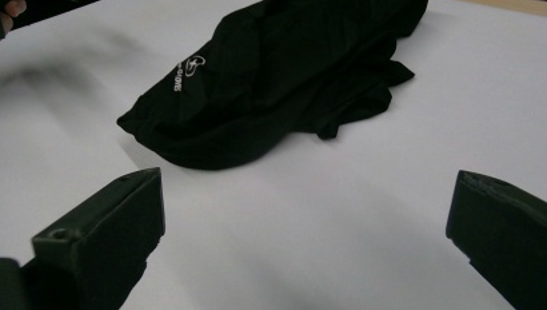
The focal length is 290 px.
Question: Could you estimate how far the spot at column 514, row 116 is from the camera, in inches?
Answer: It's about 8.4 in away.

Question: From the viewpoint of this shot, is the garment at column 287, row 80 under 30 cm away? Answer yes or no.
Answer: Yes

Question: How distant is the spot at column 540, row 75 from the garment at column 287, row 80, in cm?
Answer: 21.7 cm

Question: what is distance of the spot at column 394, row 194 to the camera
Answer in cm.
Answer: Depth: 18.2 cm.

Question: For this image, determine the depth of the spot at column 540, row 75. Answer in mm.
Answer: Roughly 240 mm.

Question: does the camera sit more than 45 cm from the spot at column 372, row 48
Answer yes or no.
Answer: No

